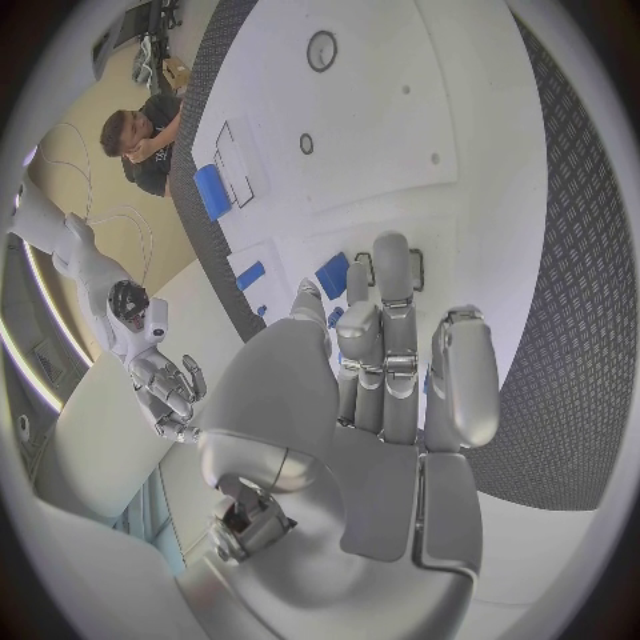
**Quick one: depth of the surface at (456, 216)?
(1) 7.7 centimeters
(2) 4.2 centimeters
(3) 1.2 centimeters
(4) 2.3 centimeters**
1

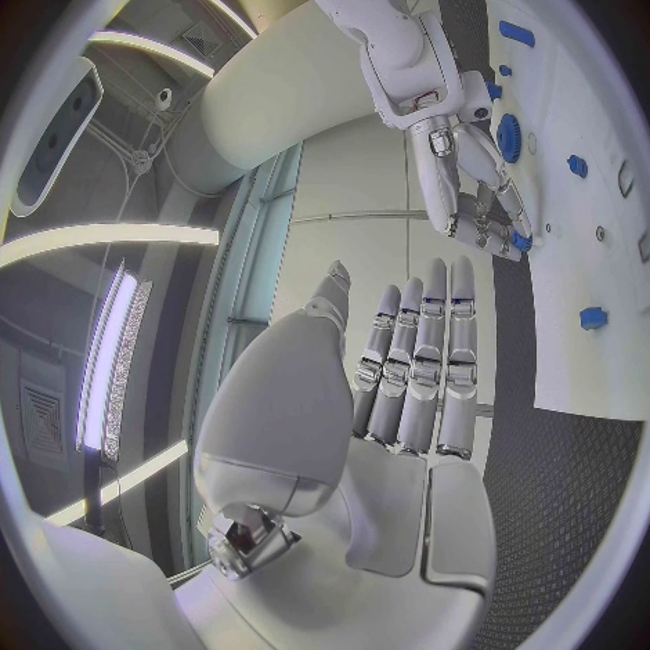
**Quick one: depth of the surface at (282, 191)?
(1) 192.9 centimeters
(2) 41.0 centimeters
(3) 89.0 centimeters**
1

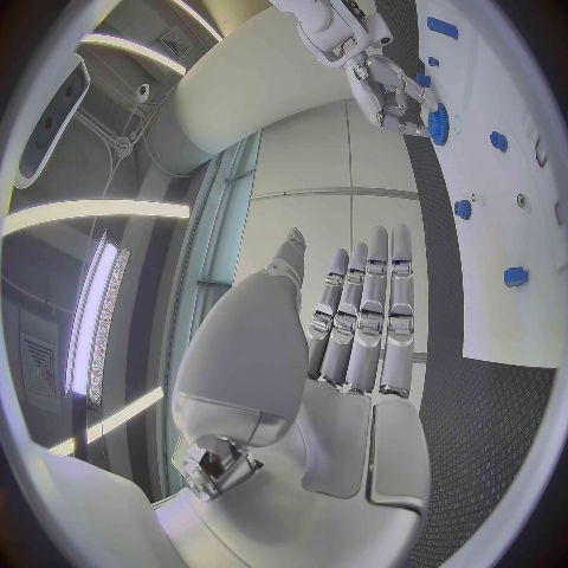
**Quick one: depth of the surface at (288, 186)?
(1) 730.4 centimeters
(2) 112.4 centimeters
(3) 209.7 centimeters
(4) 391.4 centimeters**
2

